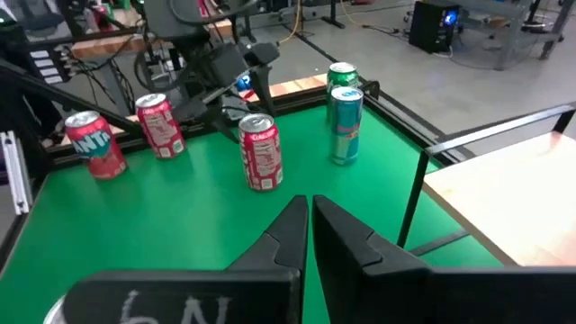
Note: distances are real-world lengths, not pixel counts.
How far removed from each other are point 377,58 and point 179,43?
3.151 m

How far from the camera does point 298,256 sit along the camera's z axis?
0.207ft

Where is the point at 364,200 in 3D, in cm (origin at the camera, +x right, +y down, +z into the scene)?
(12.9, 6.6, 47.8)

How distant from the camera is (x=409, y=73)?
111.28 inches

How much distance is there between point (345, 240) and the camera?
0.070m

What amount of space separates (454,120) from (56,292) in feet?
7.839

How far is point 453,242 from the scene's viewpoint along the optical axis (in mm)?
406

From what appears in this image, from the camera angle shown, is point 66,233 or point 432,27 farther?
point 432,27

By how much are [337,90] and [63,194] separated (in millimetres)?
536

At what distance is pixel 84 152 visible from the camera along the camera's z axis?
20.16 inches

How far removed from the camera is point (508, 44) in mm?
2635

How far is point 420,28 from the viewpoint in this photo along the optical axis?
320.8 cm

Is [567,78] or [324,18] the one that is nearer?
[567,78]

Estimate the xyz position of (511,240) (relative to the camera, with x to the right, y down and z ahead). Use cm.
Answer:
(18.2, 6.5, 23.3)

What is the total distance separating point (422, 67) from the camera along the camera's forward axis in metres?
2.916

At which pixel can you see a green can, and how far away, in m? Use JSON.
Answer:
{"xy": [342, 74], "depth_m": 0.593}

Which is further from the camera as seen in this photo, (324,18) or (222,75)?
(324,18)

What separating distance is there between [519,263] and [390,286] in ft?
0.784
